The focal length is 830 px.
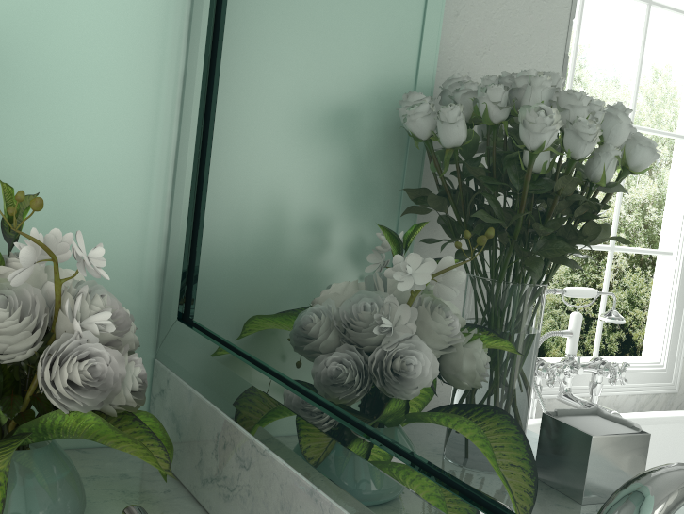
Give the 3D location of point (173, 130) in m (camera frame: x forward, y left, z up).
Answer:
(1.22, 0.25, 0.18)

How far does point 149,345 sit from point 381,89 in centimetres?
64

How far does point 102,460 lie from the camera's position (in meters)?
1.18

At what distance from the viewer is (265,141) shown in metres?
0.99

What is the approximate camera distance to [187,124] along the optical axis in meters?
1.18

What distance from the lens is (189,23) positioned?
120 centimetres

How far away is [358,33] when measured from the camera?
820 millimetres

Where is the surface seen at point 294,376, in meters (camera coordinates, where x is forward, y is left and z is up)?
(0.90, 0.05, -0.13)

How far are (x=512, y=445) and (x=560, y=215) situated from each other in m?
0.17

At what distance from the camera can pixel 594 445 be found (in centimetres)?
54

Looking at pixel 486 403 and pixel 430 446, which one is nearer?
pixel 486 403

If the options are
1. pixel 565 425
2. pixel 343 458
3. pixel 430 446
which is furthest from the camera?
pixel 343 458

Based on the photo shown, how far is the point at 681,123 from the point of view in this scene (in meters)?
0.50

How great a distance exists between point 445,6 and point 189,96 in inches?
22.2

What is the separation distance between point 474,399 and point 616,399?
0.14 metres

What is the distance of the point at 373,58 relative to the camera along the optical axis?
2.60 feet

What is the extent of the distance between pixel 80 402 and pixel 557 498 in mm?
507

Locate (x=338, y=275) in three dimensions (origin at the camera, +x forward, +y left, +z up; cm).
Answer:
(83, 0, -2)

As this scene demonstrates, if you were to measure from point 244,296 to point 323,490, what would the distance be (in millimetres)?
293

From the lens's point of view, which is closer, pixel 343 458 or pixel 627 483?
pixel 627 483

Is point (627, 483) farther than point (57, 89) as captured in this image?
No

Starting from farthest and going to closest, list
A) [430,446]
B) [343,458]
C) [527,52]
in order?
[343,458] → [430,446] → [527,52]

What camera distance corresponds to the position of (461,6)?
68 cm
